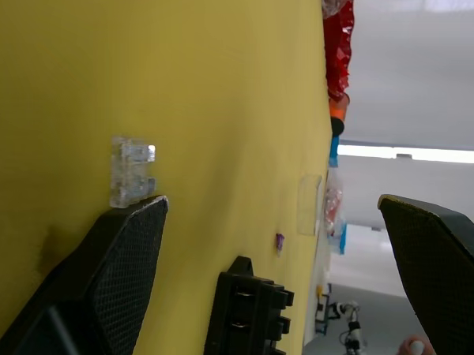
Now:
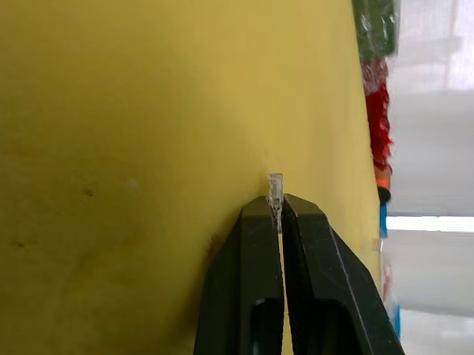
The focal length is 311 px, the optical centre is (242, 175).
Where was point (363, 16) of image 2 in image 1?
out of view
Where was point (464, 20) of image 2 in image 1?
out of view
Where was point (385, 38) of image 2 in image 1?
out of view
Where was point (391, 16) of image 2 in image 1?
out of view
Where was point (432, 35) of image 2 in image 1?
out of view
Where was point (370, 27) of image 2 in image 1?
out of view
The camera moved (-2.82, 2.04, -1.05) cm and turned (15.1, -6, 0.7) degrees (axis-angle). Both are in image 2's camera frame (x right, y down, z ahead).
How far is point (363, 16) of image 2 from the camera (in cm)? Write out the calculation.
In image 1: out of view, so can't triangulate
Depth ≈ 36.3 cm
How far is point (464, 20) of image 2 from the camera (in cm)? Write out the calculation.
In image 1: out of view, so can't triangulate
Depth ≈ 69.7 cm
